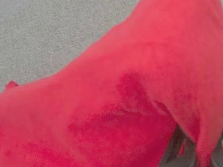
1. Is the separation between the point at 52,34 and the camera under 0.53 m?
Yep.
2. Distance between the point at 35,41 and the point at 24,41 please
~0.012 m.
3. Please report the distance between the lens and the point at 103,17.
~0.316 m.
